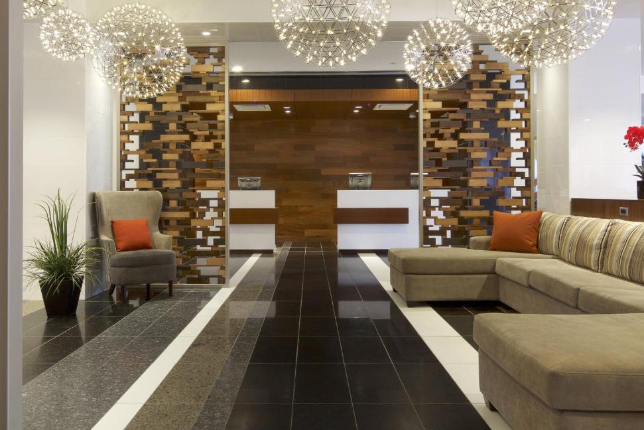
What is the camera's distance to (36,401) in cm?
289

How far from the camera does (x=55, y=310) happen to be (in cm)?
492

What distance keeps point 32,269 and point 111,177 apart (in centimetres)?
151

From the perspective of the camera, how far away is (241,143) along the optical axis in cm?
1264

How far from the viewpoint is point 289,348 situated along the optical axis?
12.7 feet

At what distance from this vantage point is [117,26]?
4583mm

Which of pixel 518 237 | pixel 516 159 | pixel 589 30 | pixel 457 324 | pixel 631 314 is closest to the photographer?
pixel 631 314

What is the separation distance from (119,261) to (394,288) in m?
3.03

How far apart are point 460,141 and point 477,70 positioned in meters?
0.92

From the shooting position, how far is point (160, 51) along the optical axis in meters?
4.73

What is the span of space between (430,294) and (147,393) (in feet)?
10.0

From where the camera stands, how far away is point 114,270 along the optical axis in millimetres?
5538

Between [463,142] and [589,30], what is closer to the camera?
[589,30]

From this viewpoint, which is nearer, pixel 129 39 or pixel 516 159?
pixel 129 39

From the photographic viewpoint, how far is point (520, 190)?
671 centimetres

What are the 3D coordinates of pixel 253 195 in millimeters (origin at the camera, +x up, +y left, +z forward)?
(396, 1385, 10561)

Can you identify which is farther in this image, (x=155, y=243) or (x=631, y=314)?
(x=155, y=243)

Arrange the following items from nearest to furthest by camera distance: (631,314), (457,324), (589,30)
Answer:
(631,314)
(589,30)
(457,324)

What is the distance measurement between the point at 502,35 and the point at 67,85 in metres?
4.58

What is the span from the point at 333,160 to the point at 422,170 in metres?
6.02

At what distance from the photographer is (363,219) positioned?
33.9 ft

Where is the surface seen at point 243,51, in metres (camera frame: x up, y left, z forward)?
(2.72, 1.30, 8.66)

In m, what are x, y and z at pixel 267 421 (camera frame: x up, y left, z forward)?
(-1.03, 0.27, 2.59)
